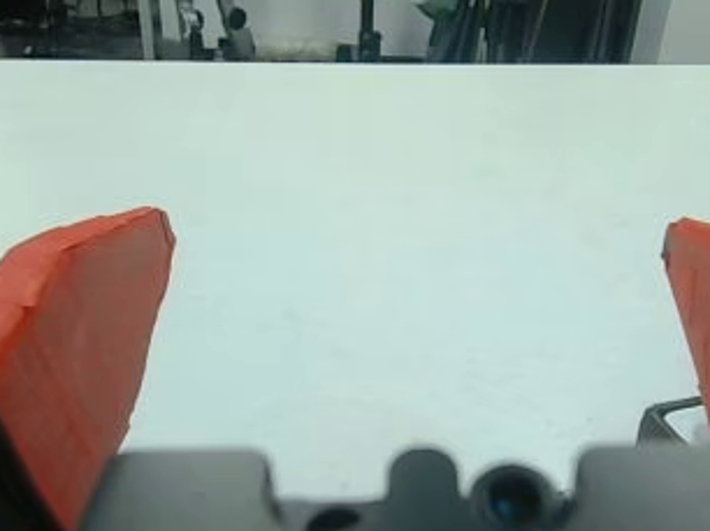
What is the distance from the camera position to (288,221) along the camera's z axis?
36.5 centimetres

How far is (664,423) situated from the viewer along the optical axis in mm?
193

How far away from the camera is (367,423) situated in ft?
0.721

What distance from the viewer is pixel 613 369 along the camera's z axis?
0.832 ft

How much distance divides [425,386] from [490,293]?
0.260 ft

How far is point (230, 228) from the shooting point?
353mm

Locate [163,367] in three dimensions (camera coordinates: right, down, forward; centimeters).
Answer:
(-6.5, 3.5, 24.3)

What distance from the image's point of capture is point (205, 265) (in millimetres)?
314

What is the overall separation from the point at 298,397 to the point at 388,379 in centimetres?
3.3

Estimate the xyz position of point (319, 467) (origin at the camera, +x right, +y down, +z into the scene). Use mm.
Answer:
(-10, 58, 201)

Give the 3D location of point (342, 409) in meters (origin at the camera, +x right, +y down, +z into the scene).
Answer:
(-0.004, 0.047, 0.226)

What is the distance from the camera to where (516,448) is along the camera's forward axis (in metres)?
0.211

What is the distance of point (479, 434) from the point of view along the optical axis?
21.7 centimetres

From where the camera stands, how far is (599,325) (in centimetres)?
28.3

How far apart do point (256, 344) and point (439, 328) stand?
72 millimetres
